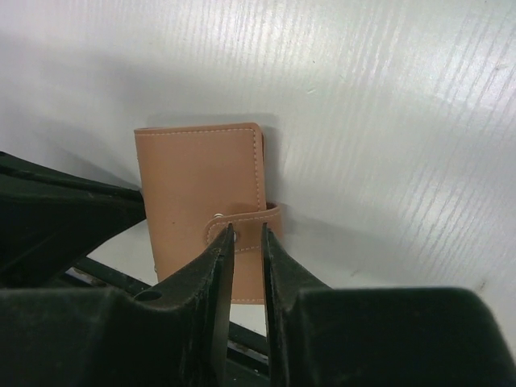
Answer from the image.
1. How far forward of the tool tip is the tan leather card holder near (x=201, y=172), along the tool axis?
34 mm.
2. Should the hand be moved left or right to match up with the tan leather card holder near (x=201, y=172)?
Left.
